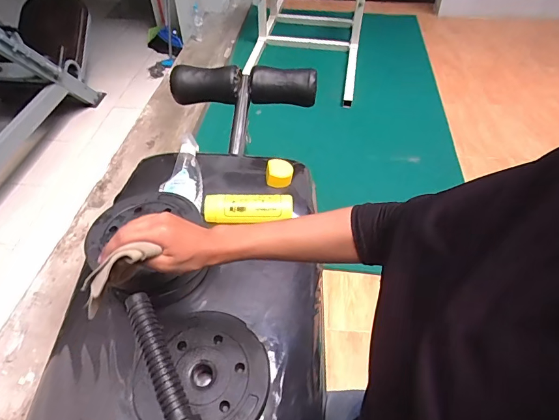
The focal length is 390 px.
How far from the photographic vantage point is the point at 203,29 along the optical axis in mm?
2651

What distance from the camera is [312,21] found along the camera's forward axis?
8.756ft

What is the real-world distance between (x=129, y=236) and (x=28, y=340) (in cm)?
110.3

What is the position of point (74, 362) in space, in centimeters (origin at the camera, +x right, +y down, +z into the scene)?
(-32.3, 24.1, 61.6)

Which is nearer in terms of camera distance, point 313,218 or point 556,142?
point 313,218

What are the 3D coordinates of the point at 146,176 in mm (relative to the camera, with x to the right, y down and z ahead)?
(-319, -81, 937)

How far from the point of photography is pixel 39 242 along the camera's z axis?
6.529 feet

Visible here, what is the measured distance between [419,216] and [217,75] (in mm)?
1081

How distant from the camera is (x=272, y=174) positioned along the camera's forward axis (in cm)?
87.3

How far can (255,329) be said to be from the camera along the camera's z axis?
641 millimetres

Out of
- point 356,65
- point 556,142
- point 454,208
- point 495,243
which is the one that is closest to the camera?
point 495,243

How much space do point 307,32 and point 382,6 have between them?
48.9cm

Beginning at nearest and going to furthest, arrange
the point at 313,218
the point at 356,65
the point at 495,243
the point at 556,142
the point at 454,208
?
the point at 495,243
the point at 454,208
the point at 313,218
the point at 356,65
the point at 556,142

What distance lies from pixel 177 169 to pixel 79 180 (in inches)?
63.92

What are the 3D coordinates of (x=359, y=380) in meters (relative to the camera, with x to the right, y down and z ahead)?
(0.240, 0.513, 1.175)

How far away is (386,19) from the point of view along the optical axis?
2.48 meters

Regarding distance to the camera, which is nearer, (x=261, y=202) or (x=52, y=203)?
(x=261, y=202)

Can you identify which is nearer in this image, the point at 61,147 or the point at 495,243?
the point at 495,243

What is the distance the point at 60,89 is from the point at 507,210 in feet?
8.29

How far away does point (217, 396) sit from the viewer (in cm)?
54.3

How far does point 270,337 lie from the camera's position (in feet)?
2.08

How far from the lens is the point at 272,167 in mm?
875

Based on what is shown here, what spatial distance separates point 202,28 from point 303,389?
2596 mm
